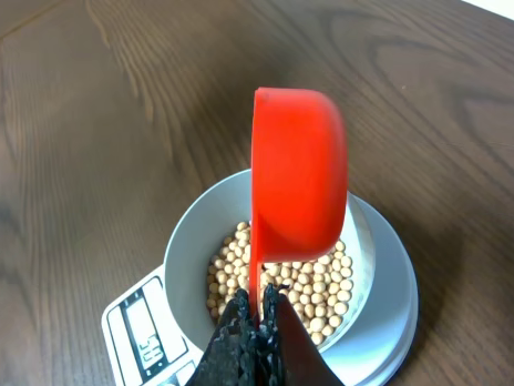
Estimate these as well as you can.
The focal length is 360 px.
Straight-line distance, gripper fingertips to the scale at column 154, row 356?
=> about 19.0 cm
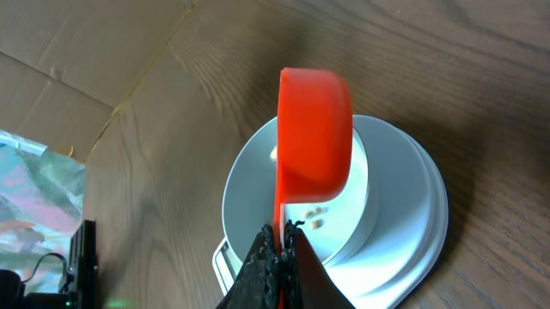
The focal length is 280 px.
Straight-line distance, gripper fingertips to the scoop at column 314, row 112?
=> about 5.4 cm
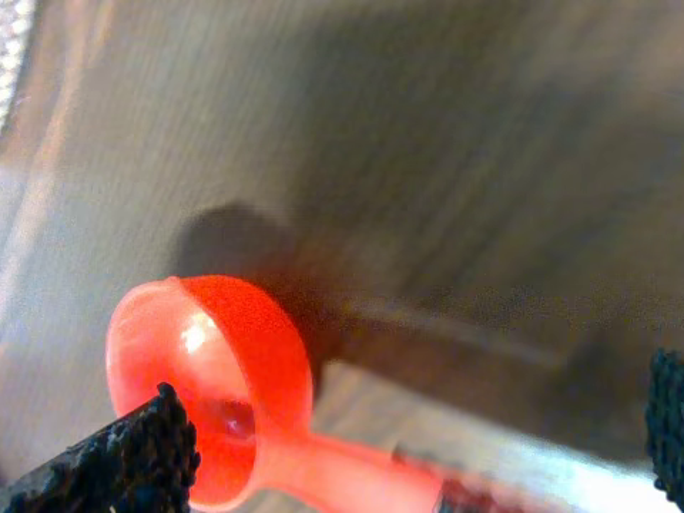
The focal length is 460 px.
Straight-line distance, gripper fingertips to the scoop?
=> about 7.3 cm
